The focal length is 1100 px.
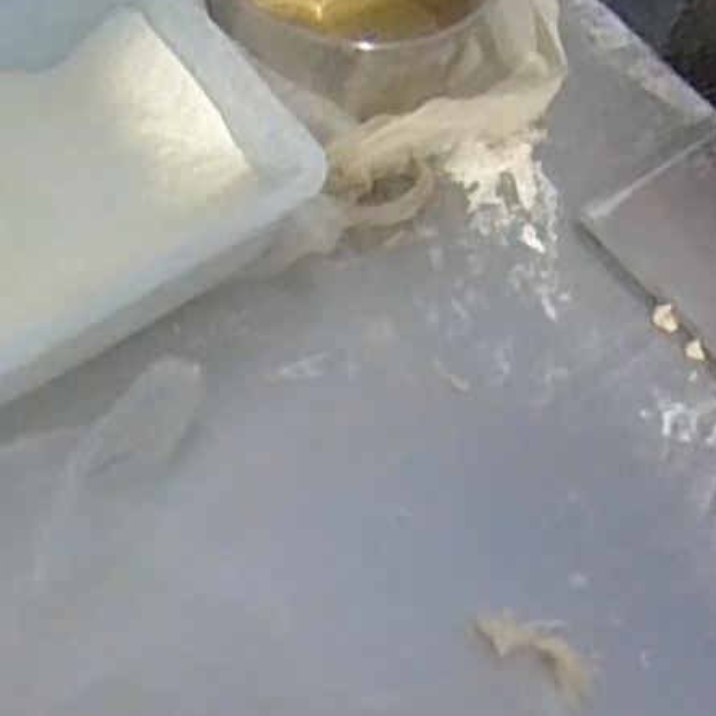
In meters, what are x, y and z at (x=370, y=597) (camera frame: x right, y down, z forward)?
(0.007, 0.139, 0.641)

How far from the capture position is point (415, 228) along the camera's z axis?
0.756 meters

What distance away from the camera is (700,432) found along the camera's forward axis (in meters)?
0.710

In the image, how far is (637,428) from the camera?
70.6 centimetres

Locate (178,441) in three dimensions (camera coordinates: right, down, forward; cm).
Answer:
(-10.6, 4.9, 64.4)

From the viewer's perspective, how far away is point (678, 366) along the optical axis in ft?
2.400

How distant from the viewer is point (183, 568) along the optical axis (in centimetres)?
61.5

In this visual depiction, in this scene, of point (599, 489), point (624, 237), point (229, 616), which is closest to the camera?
point (229, 616)

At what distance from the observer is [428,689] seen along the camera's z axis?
619 millimetres

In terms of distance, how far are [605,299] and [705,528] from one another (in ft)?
0.537

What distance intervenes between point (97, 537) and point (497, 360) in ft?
0.914

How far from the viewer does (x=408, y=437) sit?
686 mm

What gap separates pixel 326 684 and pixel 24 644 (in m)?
0.168

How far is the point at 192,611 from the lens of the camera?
60.7cm

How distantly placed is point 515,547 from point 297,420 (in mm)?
151

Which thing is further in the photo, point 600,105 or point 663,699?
point 600,105

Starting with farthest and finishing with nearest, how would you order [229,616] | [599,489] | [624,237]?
[624,237] > [599,489] > [229,616]

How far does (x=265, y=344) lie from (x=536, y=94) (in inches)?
10.38

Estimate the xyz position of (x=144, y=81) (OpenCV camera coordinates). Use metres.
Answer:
(-0.142, -0.184, 0.730)

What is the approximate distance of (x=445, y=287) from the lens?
73.9 cm

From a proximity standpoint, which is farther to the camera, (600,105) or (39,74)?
(600,105)

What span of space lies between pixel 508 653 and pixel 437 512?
0.093m

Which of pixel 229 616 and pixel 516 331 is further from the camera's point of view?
pixel 516 331
